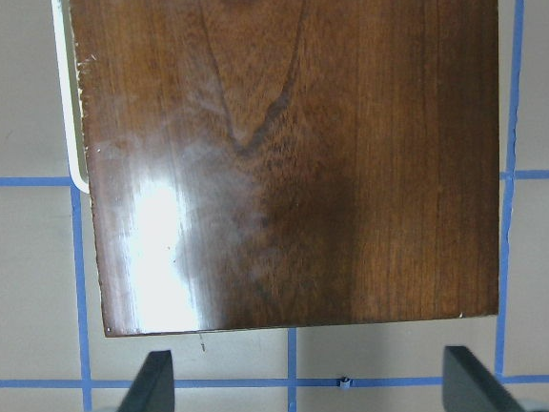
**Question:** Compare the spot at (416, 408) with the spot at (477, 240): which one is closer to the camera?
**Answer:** the spot at (477, 240)

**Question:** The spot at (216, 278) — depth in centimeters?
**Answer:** 28.6 centimeters

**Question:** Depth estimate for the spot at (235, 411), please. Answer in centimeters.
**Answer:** 52.7 centimeters

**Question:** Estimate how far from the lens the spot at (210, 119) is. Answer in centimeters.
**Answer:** 27.4 centimeters

